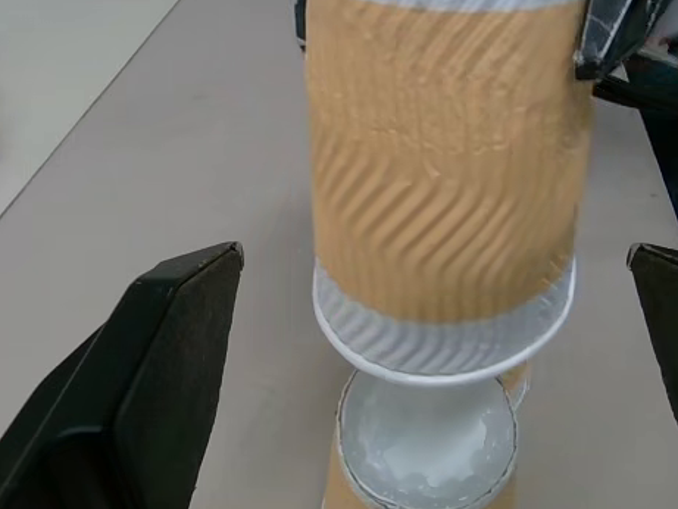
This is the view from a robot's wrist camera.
Tell me how far into the scene the point at 78,380 sits, measured from the camera. Answer: 2.6 inches, roughly.
Compute the depth of the point at 138,411 in camera coordinates. Answer: Depth: 2.6 inches.
Say whether the point at 74,392 is located less than 6 inches from the camera that shot this. Return a boolean. Answer: True
Is the point at 415,224 farther from the camera than the point at 205,219? Return a boolean. Answer: False
How far do you reckon the point at 486,483 is from the point at 138,411? Answer: Roughly 4.6 inches in a straight line.
